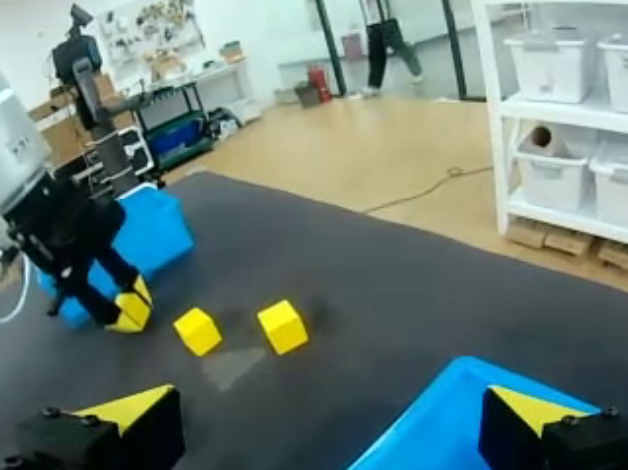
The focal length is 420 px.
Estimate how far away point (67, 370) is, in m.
0.395
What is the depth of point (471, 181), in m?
2.065
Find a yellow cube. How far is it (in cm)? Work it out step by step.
Location: (282, 325)
Opposite edges: (273, 305), (295, 349)
Apparent size = √((295 - 273)² + (349 - 305)²) = 49 px
Actual size ≈ 4.3 cm
Distance from the camera = focal length · actual size / apparent size = 420 · 4.3 / 49 = 36.9 cm
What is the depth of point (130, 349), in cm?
40.9
